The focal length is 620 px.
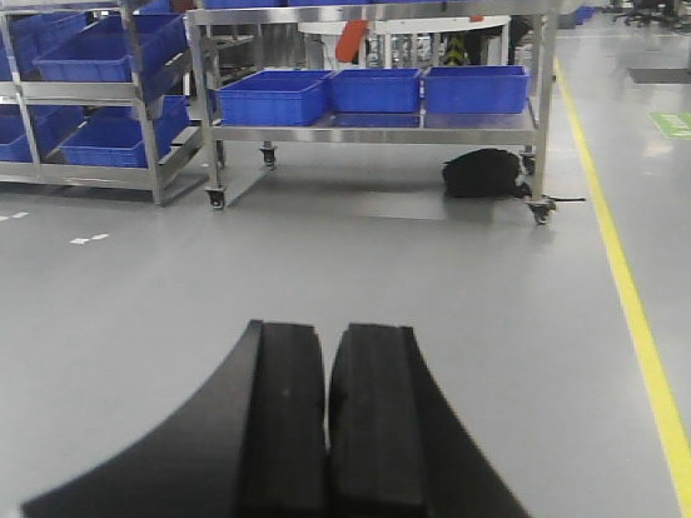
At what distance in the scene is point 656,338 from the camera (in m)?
1.820

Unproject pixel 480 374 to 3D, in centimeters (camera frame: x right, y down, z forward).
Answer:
(35.7, 30.8, 169.7)

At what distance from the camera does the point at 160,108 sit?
2.796m

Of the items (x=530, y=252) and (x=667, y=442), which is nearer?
(x=667, y=442)

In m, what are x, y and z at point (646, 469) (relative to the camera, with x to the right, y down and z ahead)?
(0.640, 0.449, 1.395)

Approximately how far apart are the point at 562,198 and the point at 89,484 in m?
2.821

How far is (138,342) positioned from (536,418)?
3.733 feet

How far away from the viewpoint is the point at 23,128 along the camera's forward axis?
10.221 feet

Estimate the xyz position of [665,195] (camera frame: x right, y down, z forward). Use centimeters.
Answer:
(134.3, -27.0, 270.4)

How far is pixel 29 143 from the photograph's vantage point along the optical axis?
2.974m

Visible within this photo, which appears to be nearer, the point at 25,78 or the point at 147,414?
the point at 147,414

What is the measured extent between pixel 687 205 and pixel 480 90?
96.2cm

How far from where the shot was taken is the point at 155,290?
2140 mm

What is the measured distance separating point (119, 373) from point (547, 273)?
1.415 metres

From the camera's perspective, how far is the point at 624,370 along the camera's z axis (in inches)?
66.91

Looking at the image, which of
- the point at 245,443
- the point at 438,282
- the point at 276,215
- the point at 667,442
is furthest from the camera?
the point at 276,215

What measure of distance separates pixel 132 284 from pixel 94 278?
0.163 meters

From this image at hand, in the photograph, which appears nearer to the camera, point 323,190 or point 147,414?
point 147,414

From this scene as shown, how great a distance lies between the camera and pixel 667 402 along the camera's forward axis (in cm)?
158.2

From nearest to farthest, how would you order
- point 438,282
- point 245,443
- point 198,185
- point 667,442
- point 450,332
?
point 245,443 → point 667,442 → point 450,332 → point 438,282 → point 198,185

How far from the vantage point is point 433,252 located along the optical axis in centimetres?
235.7

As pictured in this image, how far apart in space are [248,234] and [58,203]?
1076 mm

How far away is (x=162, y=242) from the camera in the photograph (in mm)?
2504
